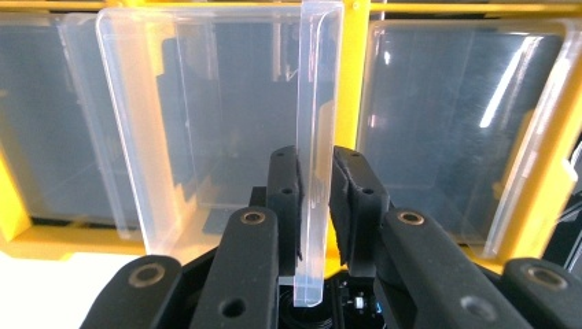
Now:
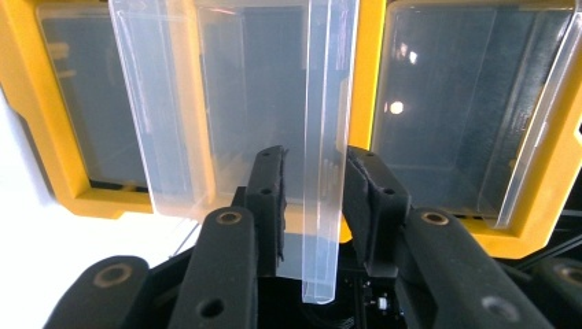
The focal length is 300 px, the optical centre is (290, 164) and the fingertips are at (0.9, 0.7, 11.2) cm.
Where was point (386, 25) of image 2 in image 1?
[368, 43]
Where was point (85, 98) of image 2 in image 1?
[21, 121]
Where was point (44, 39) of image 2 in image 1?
out of view
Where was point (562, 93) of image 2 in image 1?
[552, 120]
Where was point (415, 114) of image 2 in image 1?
[399, 135]
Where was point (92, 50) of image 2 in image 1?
[29, 64]
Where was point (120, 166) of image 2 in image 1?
[66, 199]
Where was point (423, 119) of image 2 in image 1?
[407, 142]
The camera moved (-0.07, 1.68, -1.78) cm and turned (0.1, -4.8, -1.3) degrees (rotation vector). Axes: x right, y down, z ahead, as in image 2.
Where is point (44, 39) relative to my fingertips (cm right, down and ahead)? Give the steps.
Match in image 1: out of view, so can't triangulate
Estimated depth ≈ 16.9 cm
Right of the camera ≈ -14.0 cm
Down from the camera ≈ -7.2 cm
Offset = (right, down, depth) - fingertips = (-14.0, -7.2, 16.9) - (0.9, 0.7, 11.2) = (-14.9, -7.9, 5.7) cm
Is that point where the fingertips would close? no
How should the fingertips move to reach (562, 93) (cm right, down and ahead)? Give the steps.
Match in image 1: (552, 120)
Lens distortion: small
Without the rotation = (552, 120) rotated by (-0.1, 4.8, 1.3) degrees = (601, 124)
Parallax in x = 601 - 562 = 39 px
Pixels from centre = 601 - 290 = 311 px
Depth = (focal length · move right - pixels from centre · move ahead) / parallax = (300 · (-0.07) - 311 · (-1.78)) / 39 = (-21 - (-553.58)) / 39 = 532.58 / 39 = 13.7 cm
Right of the camera = (x - centre x) · depth / focal length = (562 - 290) · 13.7 / 300 = 12.4 cm
Down from the camera = (y - centre y) · depth / focal length = (93 - 164) · 13.7 / 300 = -3.2 cm
Offset = (right, down, depth) - fingertips = (12.4, -3.2, 13.7) - (0.9, 0.7, 11.2) = (11.5, -3.9, 2.5) cm
Is that point where the fingertips would close? no
